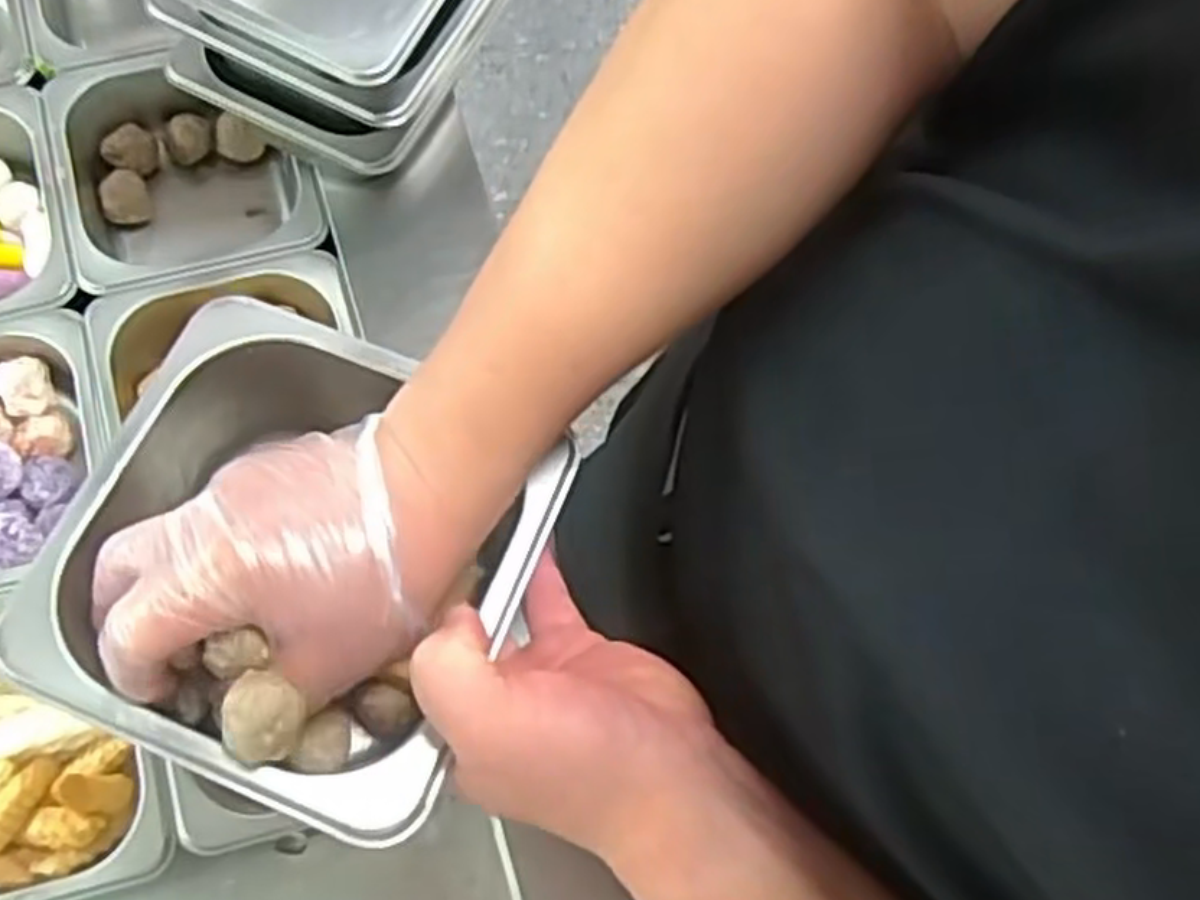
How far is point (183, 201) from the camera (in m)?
0.697
